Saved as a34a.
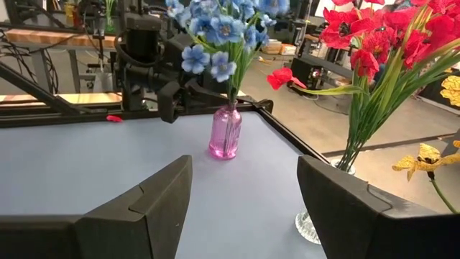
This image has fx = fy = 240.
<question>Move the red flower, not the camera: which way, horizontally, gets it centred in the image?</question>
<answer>Left.</answer>
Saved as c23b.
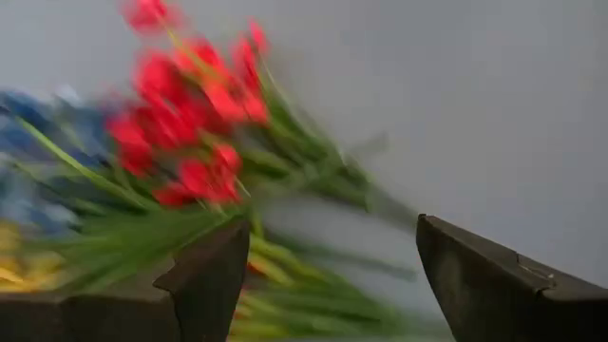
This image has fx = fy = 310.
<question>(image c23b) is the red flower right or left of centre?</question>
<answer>Left.</answer>
